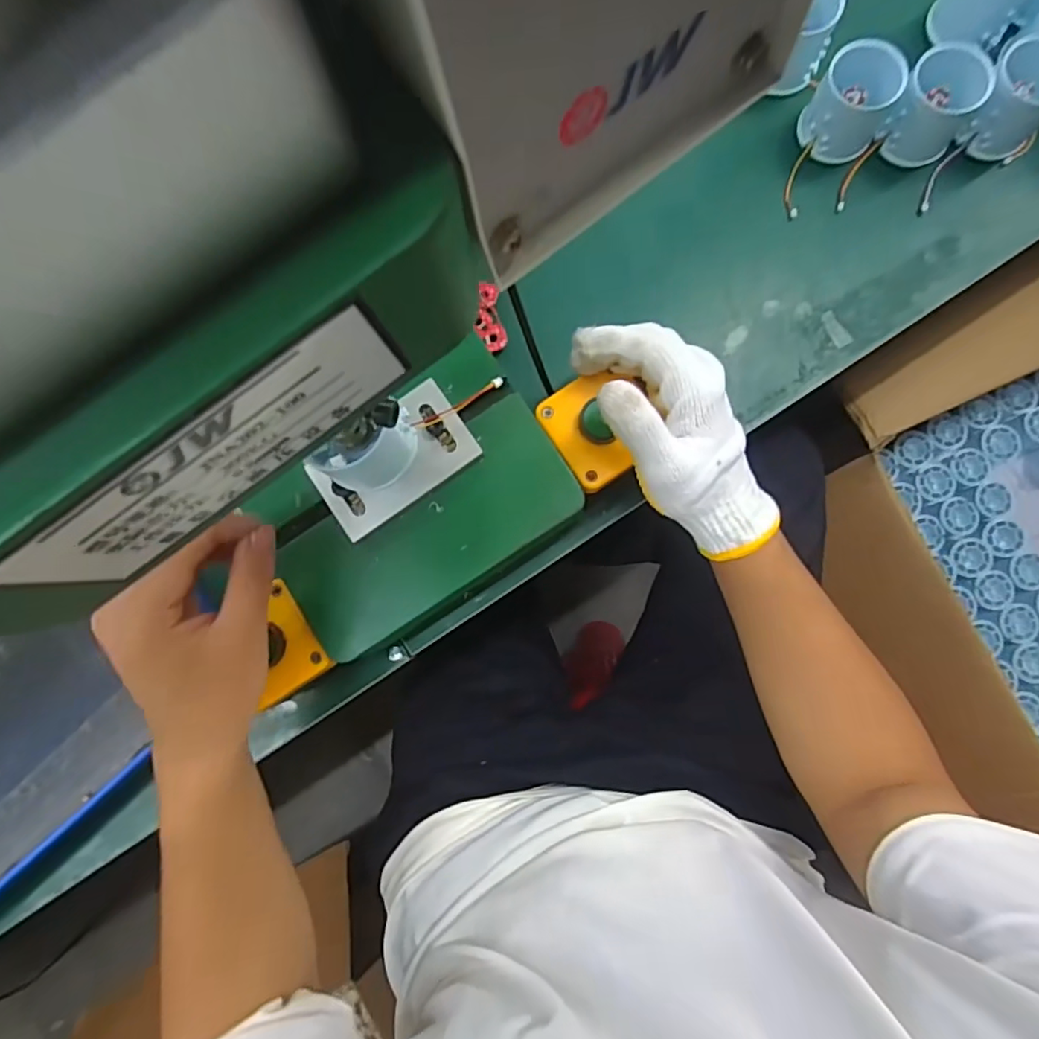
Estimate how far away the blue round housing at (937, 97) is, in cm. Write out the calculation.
Endpoints: (976, 45), (895, 166)
True size: about 10.4 cm
Size in the image = sqrt((976 - 895)^2 + (166 - 45)^2) = 146 px
Focal length: about 590 px
Distance = focal length * true size / size in the image = 590 * 10.4 / 146 = 42.0 cm
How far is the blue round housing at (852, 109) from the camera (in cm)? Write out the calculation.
Endpoints: (887, 42), (818, 162)
True size: about 10.0 cm
Size in the image = sqrt((887 - 818)^2 + (162 - 42)^2) = 138 px
Distance = focal length * true size / size in the image = 590 * 10.0 / 138 = 42.8 cm
